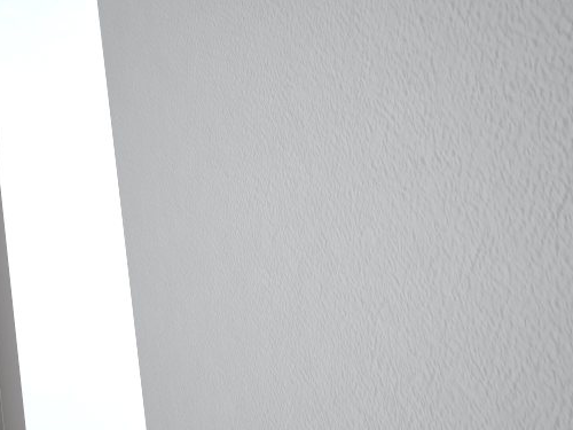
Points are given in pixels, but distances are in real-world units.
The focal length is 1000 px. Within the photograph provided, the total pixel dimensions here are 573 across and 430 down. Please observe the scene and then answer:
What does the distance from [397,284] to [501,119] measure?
0.24 feet

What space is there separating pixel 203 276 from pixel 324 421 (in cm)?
13

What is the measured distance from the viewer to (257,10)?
0.33m

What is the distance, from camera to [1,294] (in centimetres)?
168

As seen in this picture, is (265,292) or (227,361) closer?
(265,292)

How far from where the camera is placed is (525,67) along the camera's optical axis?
0.20 meters

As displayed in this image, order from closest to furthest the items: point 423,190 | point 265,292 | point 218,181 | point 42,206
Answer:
point 423,190
point 265,292
point 218,181
point 42,206

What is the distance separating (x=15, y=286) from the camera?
4.85 feet

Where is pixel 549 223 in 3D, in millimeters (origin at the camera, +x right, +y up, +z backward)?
(50, -1, -200)

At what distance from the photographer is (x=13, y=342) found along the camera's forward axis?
1.56 m

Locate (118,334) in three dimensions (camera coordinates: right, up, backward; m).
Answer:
(-0.25, -0.17, -1.54)

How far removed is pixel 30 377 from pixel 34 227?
213 mm

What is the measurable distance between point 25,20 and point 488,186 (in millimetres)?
1331

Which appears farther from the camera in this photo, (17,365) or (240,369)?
(17,365)

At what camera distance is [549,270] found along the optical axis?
0.67 ft

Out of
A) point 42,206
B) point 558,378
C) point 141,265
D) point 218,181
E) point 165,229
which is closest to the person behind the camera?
point 558,378

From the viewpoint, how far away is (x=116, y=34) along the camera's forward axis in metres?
0.55

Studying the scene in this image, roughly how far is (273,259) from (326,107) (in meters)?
0.08

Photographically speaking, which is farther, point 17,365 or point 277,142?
point 17,365

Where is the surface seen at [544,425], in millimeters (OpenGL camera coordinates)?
(51, -40, -217)

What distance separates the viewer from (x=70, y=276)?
151cm

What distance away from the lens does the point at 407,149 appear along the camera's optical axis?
25cm

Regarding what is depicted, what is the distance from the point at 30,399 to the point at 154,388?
3.22 feet
